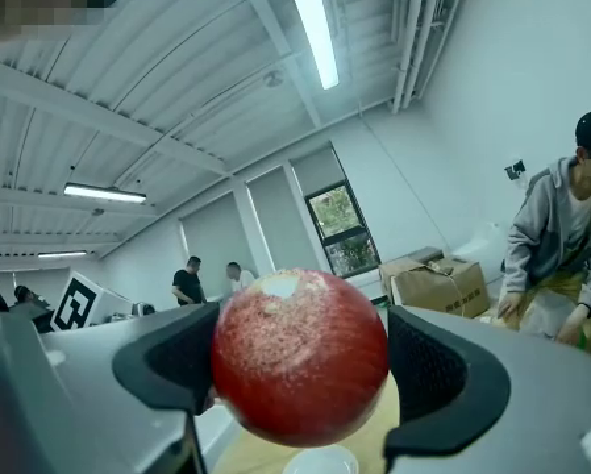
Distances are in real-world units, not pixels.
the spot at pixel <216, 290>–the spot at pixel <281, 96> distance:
3.42 metres
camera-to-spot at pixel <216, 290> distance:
3.66 metres
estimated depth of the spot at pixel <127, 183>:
2.59 metres
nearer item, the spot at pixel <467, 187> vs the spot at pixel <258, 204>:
the spot at pixel <467, 187>
